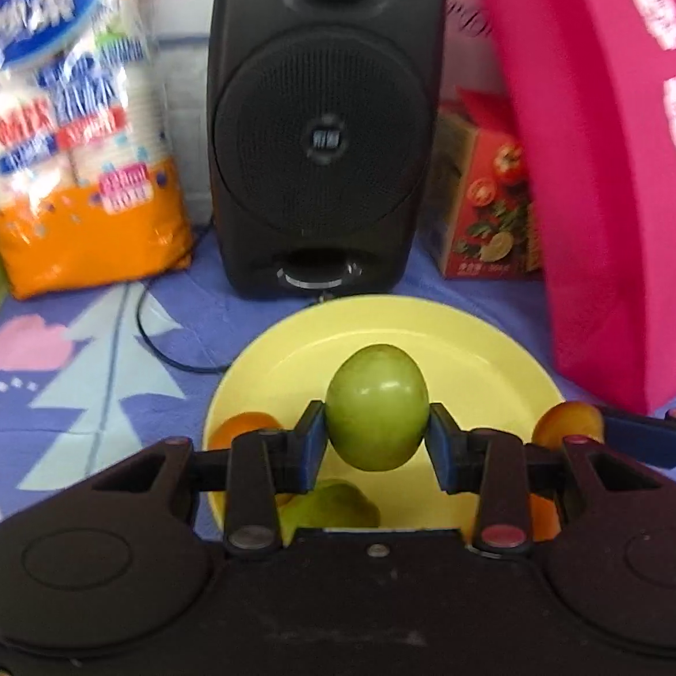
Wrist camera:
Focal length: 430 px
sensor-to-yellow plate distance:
10 inches
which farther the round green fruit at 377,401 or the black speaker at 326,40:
the black speaker
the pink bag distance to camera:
7 inches
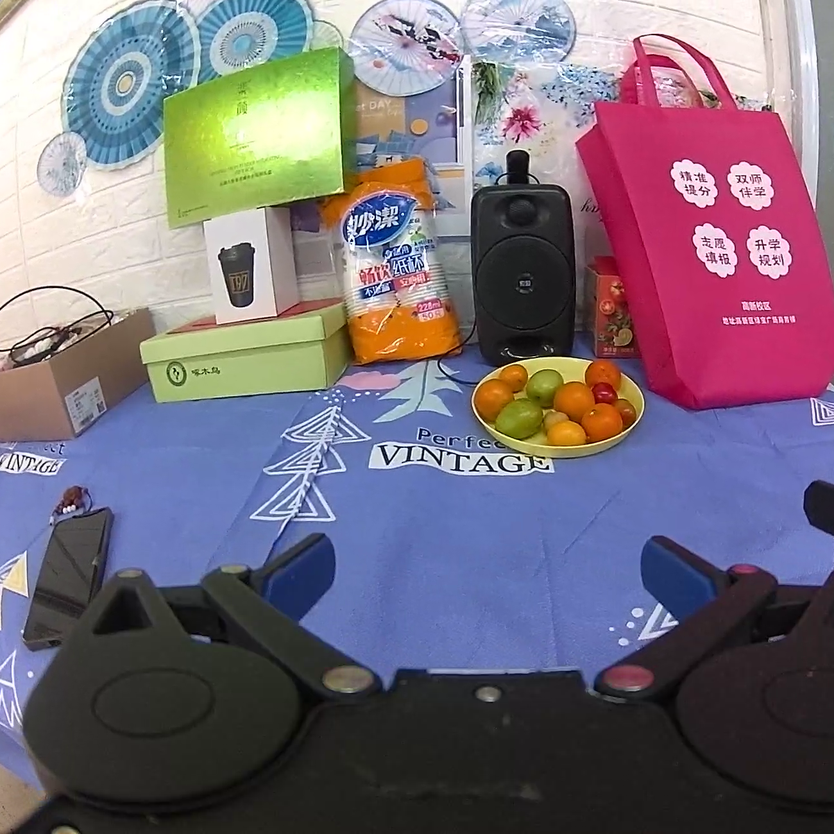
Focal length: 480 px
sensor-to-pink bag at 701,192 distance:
20 inches
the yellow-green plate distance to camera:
20 inches
